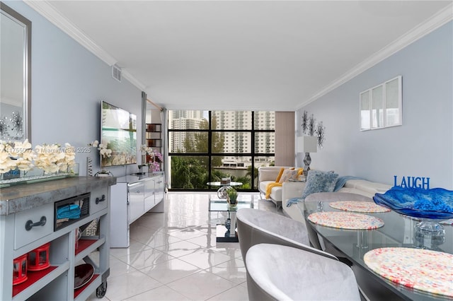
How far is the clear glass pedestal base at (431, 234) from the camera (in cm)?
142.0
